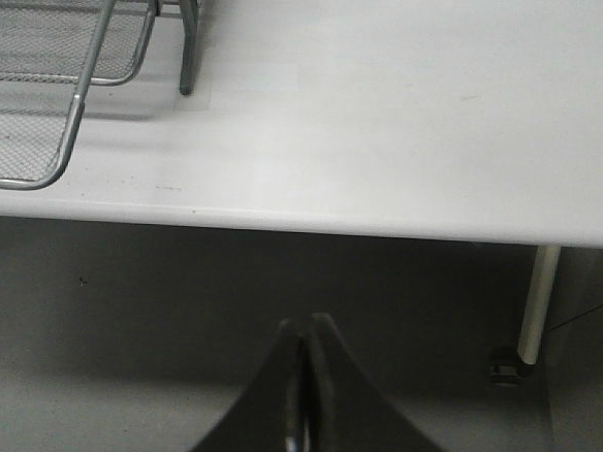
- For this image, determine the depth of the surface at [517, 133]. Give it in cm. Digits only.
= 42
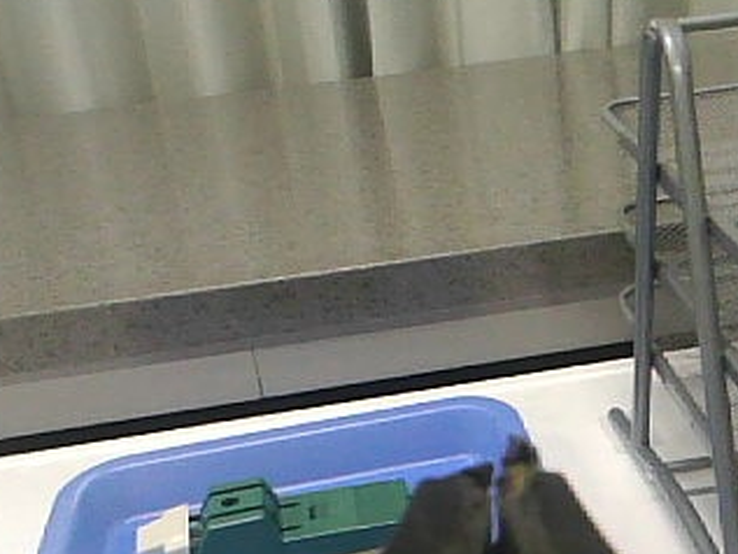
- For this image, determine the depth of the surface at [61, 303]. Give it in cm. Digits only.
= 75
